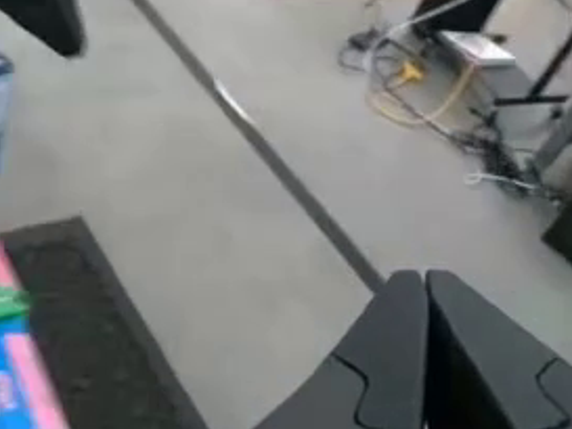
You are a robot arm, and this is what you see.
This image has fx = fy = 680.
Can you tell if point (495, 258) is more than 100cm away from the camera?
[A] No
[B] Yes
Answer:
B
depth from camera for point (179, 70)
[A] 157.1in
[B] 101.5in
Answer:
B
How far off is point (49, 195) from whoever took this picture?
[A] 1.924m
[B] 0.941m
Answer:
A
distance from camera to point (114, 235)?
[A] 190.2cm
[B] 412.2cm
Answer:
A
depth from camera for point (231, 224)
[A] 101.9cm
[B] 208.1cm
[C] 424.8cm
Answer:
B
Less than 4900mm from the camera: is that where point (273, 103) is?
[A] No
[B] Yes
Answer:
B
